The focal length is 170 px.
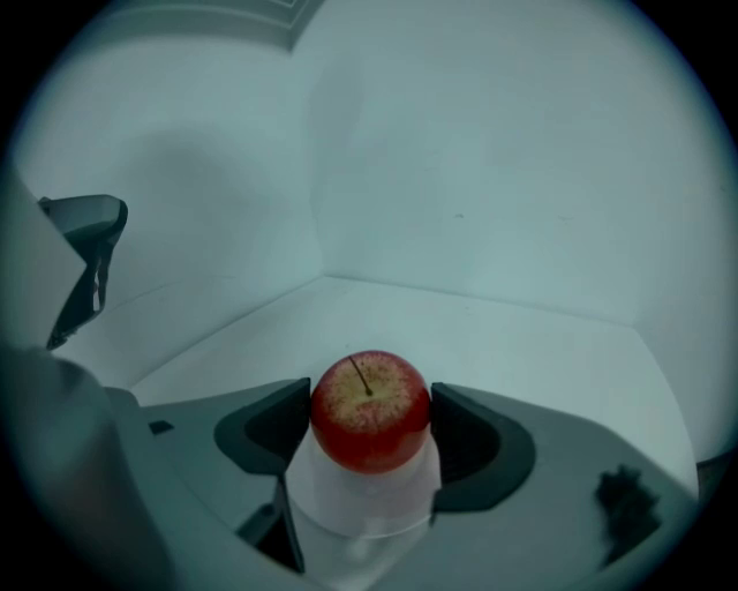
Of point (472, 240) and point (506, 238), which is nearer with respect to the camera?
point (506, 238)

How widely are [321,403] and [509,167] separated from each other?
36.0 centimetres

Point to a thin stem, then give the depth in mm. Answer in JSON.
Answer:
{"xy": [362, 378], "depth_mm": 80}

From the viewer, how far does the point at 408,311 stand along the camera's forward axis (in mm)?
307

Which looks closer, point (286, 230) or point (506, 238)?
point (506, 238)

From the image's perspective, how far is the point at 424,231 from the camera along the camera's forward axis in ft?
1.053

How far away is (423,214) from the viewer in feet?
1.009

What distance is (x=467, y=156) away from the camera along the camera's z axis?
218 mm

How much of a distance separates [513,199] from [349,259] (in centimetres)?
39.3

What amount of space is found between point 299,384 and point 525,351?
263mm

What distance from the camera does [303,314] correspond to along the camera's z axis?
355 mm

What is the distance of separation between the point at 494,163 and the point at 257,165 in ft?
1.715

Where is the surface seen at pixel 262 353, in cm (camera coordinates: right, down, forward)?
(-18.1, 10.1, 25.7)

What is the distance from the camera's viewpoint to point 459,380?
0.565 feet

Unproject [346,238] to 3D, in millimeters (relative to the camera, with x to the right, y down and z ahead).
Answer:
(-63, -148, 453)

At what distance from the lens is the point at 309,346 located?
26.2 centimetres

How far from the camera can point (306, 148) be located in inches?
15.84
